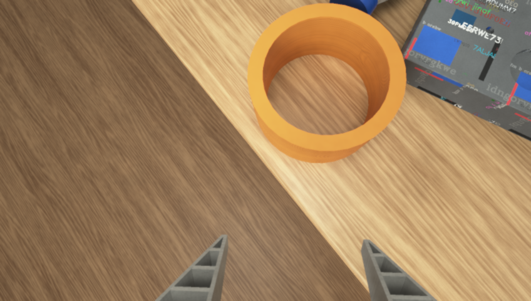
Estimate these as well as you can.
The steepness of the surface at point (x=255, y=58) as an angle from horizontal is 0°.
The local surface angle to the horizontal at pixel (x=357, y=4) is 90°.
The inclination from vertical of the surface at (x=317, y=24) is 0°.
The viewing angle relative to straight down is 11°.
